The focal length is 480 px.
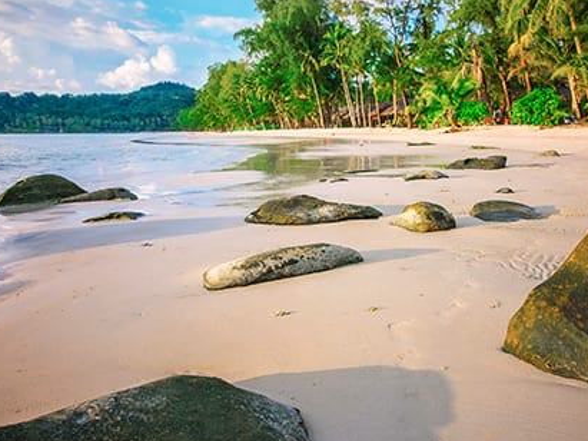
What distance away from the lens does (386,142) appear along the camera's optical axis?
28.2 meters

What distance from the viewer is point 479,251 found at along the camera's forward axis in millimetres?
4729

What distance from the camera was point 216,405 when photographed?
6.33ft

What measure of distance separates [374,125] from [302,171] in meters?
41.5

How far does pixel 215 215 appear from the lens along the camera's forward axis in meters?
7.56

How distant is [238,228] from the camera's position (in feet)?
21.1

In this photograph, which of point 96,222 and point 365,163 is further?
point 365,163

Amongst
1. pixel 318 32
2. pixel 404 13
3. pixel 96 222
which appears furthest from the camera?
pixel 318 32

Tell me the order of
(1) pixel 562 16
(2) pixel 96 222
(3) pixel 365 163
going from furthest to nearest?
(1) pixel 562 16
(3) pixel 365 163
(2) pixel 96 222

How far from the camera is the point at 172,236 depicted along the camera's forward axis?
6.21 metres

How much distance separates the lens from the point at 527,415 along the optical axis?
2211 mm

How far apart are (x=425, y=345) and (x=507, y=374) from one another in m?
0.47

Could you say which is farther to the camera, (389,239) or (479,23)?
(479,23)

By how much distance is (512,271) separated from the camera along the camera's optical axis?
4.13m

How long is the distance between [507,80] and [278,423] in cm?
3548

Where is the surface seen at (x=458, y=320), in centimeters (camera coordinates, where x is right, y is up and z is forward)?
(107, -65, 323)

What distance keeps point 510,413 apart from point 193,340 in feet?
6.08

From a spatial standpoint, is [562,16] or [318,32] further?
[318,32]

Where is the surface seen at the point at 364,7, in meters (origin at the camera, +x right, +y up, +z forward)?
(5.69, 17.60, 39.74)

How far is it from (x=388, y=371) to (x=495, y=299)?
4.27 feet

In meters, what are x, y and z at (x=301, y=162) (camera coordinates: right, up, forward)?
(0.22, 2.17, 17.87)

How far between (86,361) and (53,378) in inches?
9.0

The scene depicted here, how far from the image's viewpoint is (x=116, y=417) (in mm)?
1779
